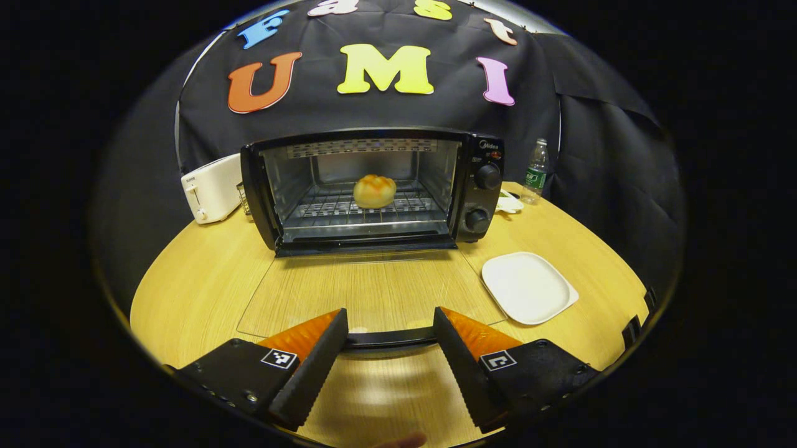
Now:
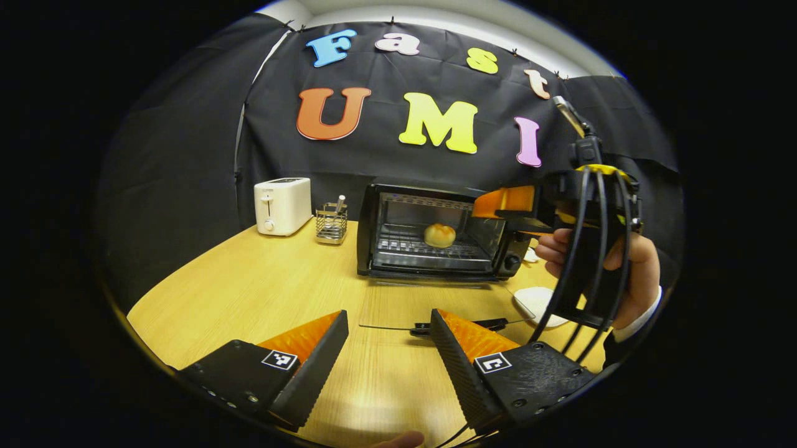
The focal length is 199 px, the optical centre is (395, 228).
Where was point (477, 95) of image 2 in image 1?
[429, 39]
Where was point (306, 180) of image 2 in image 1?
[233, 157]
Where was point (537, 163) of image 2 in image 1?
[509, 101]
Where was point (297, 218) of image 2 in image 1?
[228, 200]
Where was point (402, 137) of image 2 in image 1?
[341, 88]
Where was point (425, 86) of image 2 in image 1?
[365, 37]
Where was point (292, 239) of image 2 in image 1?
[228, 224]
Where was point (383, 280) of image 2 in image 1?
[300, 259]
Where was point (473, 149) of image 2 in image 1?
[429, 89]
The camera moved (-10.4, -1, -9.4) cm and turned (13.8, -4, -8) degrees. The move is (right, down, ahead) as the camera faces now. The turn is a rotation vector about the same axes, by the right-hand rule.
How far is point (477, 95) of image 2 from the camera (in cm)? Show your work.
Same point in image 1: (429, 39)
Lens distortion: too large to triangulate
Estimated depth ≈ 64.0 cm
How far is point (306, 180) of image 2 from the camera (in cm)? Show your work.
Same point in image 1: (233, 157)
Lens distortion: too large to triangulate
Estimated depth ≈ 56.2 cm
